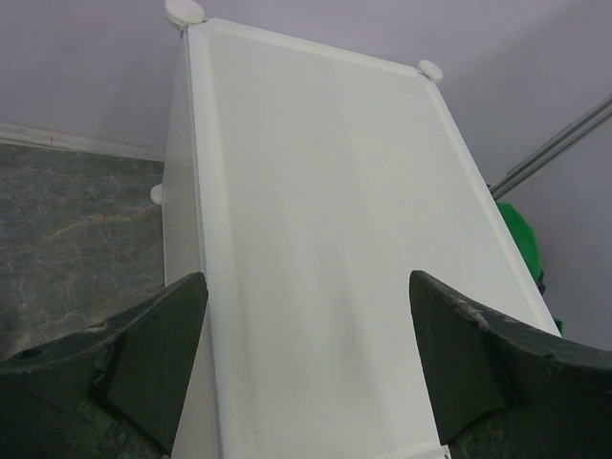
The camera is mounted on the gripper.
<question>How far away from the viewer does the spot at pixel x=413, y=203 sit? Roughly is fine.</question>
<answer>34 cm.</answer>
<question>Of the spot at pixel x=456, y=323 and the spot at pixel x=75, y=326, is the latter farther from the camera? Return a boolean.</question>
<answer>True</answer>
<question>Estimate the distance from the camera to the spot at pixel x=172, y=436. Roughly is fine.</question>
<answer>11 cm.</answer>
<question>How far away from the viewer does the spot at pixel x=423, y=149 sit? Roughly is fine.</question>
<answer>39 cm.</answer>
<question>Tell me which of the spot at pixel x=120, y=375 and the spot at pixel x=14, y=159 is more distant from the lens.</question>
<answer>The spot at pixel x=14, y=159.</answer>
